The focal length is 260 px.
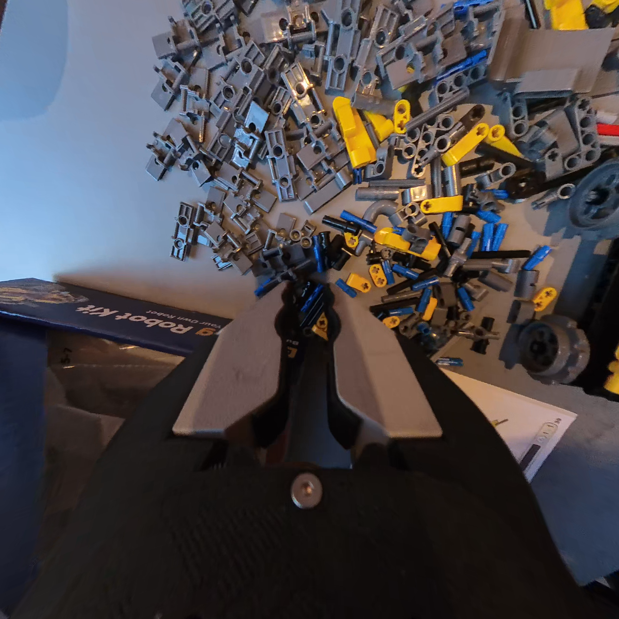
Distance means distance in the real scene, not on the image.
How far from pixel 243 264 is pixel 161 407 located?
0.116 m

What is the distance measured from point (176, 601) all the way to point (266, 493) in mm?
18

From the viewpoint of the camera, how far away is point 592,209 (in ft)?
0.429

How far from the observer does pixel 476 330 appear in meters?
0.165

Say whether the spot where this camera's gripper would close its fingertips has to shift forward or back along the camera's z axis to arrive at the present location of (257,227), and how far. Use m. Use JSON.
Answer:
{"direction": "forward", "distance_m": 0.022}

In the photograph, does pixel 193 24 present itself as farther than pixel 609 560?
No

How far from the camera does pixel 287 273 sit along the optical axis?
0.554 ft

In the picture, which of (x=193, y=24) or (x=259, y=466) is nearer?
(x=259, y=466)

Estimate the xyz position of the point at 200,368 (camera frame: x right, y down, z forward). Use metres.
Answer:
(-0.034, 0.018, 0.082)

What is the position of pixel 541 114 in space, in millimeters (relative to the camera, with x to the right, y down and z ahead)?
(122, -103, 137)

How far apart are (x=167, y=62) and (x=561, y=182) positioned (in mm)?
233

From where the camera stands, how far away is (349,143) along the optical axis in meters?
0.146

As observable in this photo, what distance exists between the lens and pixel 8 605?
0.121m

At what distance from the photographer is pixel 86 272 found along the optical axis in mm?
203

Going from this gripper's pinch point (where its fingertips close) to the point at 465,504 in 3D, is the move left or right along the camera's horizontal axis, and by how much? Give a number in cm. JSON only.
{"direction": "right", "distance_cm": 3.0}

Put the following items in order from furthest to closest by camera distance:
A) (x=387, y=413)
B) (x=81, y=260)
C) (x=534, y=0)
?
(x=81, y=260), (x=534, y=0), (x=387, y=413)

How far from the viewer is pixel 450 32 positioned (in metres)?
0.128

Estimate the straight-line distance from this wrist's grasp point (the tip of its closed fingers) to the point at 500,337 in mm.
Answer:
131

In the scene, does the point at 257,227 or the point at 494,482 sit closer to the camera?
the point at 494,482

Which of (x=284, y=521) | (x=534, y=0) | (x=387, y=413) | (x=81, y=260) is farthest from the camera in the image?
(x=81, y=260)

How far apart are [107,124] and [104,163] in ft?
0.078

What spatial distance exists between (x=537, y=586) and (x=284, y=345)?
7.5 cm

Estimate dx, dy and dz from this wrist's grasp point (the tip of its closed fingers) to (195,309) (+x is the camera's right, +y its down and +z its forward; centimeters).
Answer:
(-8.7, 1.5, 4.6)

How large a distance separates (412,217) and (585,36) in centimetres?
10.1

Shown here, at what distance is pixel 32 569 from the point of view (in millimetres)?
129

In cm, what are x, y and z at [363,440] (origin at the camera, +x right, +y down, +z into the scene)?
(1.4, 3.5, 6.9)

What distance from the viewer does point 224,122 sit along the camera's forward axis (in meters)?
0.148
